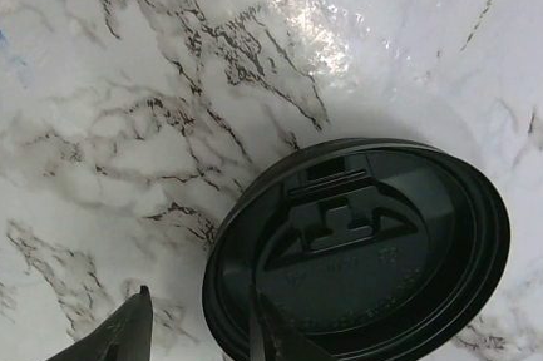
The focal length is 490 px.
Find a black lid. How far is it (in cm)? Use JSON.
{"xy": [375, 240], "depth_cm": 15.5}
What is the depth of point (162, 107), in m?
0.14
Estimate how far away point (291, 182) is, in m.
0.15
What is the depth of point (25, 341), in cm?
17.6
